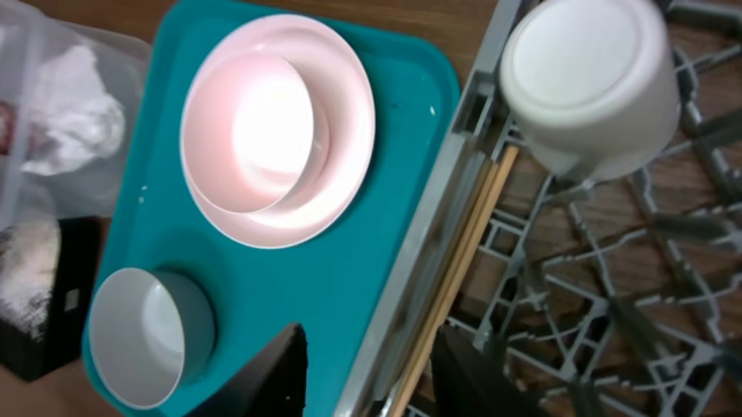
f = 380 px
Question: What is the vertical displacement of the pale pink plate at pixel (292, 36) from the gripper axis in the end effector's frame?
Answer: Up by 7.1 centimetres

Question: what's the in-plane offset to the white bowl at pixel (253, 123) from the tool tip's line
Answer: Left by 9.9 centimetres / up by 0.3 centimetres

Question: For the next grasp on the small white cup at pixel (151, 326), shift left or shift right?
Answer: Left

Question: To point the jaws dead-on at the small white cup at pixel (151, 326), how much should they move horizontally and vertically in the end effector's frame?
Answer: Left by 21.2 centimetres / down by 18.5 centimetres

